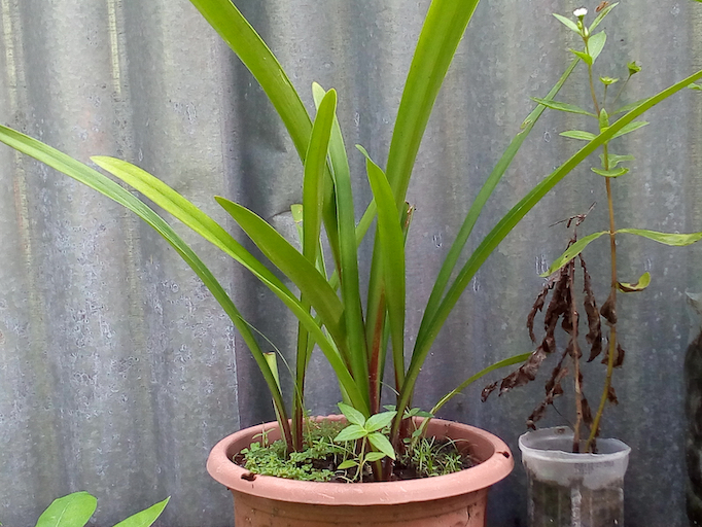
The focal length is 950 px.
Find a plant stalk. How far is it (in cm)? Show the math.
Pixel: (612, 287)
Endpoints: (592, 65), (592, 451)
Apparent span = 451 − 65 = 386 px
True span ≈ 25.5 cm
Depth = focal length × true span ÷ apparent span = 950 × 25.5 ÷ 386 = 62.8 cm
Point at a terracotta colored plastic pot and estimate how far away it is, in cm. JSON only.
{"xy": [361, 522], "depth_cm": 57.2}
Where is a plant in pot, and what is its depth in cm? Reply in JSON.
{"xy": [347, 280], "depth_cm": 61.1}
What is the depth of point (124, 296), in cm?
75.7
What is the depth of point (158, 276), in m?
0.756
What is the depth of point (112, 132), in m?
0.750
